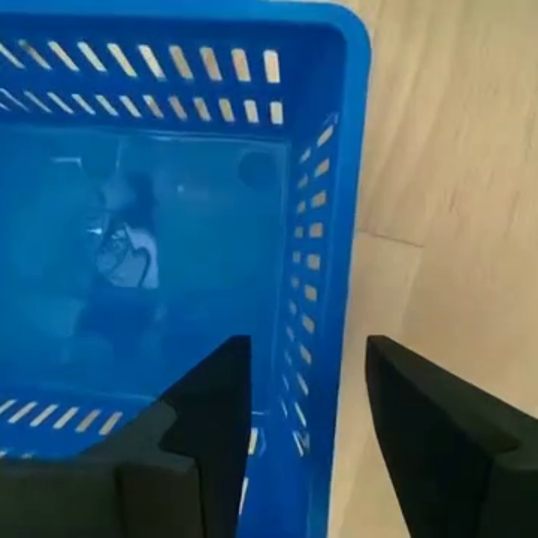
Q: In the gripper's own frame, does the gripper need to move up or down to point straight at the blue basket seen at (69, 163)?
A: Up.
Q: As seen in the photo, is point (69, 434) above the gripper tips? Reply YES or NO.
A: NO.
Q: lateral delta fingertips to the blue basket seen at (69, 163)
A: 7.6 cm to the left.
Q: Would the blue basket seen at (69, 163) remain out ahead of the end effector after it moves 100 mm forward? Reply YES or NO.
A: NO.
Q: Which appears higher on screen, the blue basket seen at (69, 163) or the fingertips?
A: The blue basket seen at (69, 163).
